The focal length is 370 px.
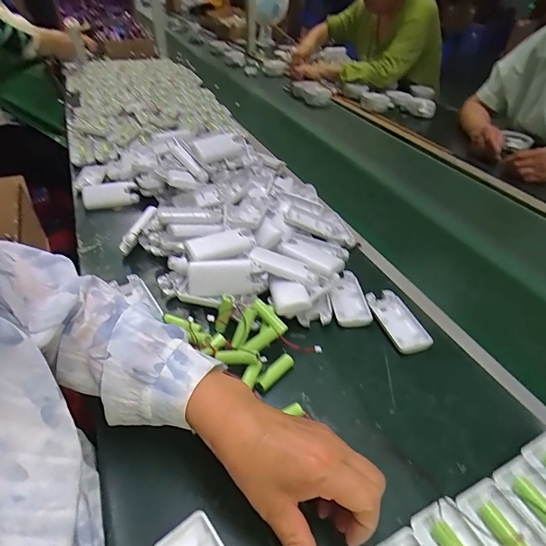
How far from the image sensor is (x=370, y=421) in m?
0.381

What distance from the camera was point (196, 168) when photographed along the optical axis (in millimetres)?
634

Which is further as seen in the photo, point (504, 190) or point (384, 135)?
point (384, 135)

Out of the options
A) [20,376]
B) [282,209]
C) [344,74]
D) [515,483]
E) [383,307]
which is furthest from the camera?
[344,74]

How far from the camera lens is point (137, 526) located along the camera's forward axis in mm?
304

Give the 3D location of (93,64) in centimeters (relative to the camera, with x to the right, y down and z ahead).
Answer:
(-59.3, -68.8, 122.7)

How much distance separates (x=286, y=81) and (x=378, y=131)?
0.398m

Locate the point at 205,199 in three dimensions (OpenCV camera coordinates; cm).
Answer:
(-11.2, -12.1, 61.5)

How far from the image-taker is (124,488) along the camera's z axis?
0.325 metres

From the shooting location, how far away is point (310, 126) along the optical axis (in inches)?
40.41

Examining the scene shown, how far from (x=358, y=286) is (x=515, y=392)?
216 mm

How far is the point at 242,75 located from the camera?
129.9 centimetres

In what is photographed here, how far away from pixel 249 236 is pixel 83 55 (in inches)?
45.74

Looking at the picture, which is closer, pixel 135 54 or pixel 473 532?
pixel 473 532

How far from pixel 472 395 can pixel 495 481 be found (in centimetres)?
9.5

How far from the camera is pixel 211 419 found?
0.288 meters

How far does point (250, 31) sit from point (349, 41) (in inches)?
18.27

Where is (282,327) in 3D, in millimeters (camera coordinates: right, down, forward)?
(11, 64, 433)

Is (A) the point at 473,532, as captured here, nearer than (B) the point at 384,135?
Yes

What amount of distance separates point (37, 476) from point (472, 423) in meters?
0.379

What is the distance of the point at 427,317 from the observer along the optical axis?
0.486 m

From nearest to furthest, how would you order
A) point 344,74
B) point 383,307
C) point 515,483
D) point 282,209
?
point 515,483, point 383,307, point 282,209, point 344,74

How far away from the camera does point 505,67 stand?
4.228ft
